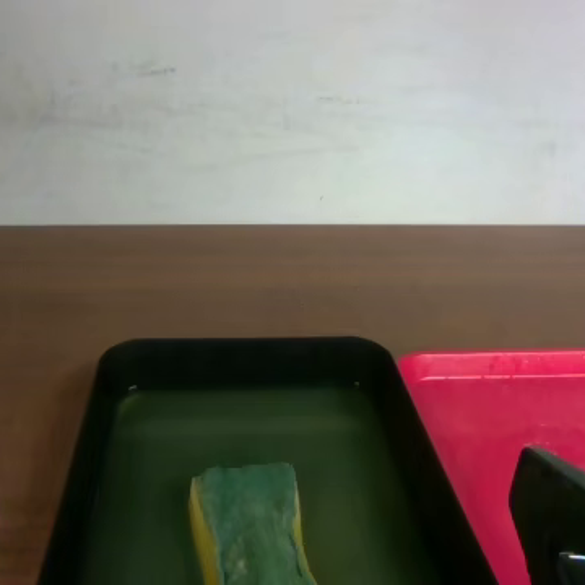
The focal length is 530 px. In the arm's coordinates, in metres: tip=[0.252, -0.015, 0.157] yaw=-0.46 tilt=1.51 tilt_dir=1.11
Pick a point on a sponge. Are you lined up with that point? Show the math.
Sponge: at (246, 519)
Spot straight below the gripper: below the picture
Offset right in the picture ~ 0.001 m
Offset up in the picture ~ 0.099 m
Picture right, in the arm's axes = (cos(yaw), sin(yaw)) = (cos(-0.46), sin(-0.46)) = (0.896, -0.444)
Picture up, in the arm's axes = (-sin(yaw), cos(yaw)) = (0.444, 0.896)
Move = offset right * picture right + offset up * picture up = 0.001 * (0.896, -0.444) + 0.099 * (0.444, 0.896) = (0.045, 0.088) m
Target = tip + move = (0.252, -0.015) + (0.045, 0.088) = (0.297, 0.073) m
Distance to move = sqrt(0.045**2 + 0.088**2) = 0.099 m
Lined up (within 0.02 m)? 0.099 >= 0.02, so no
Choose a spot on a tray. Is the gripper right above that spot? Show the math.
Tray: at (202, 403)
Spot straight below the gripper: below the picture
Offset right in the picture ~ -0.031 m
Offset up in the picture ~ 0.206 m
Picture right, in the arm's axes = (cos(yaw), sin(yaw)) = (cos(-0.46), sin(-0.46)) = (0.896, -0.444)
Picture up, in the arm's axes = (-sin(yaw), cos(yaw)) = (0.444, 0.896)
Move = offset right * picture right + offset up * picture up = -0.031 * (0.896, -0.444) + 0.206 * (0.444, 0.896) = (0.064, 0.198) m
Target = tip + move = (0.252, -0.015) + (0.064, 0.198) = (0.316, 0.183) m
Distance to move = sqrt(0.064**2 + 0.198**2) = 0.208 m
Lined up (within 0.02 m)? 0.208 >= 0.02, so no
